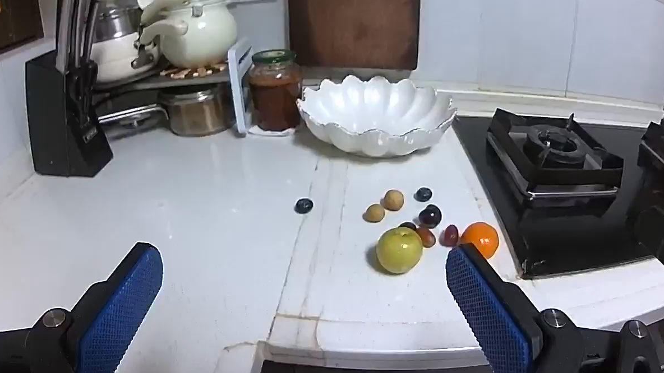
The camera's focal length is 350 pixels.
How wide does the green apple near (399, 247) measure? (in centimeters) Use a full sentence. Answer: To fit around the green apple near (399, 247), the fingers should spread 4.8 cm.
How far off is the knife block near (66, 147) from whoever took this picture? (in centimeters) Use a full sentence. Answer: From the viewpoint of this photo, the knife block near (66, 147) is 50.0 cm away.
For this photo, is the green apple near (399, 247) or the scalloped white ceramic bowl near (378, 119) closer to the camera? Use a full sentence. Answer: Looking at the green apple near (399, 247) and the scalloped white ceramic bowl near (378, 119), the camera sits closer to the green apple.
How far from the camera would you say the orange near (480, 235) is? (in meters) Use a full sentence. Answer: The z-distance from the camera to the orange near (480, 235) is 0.327 m.
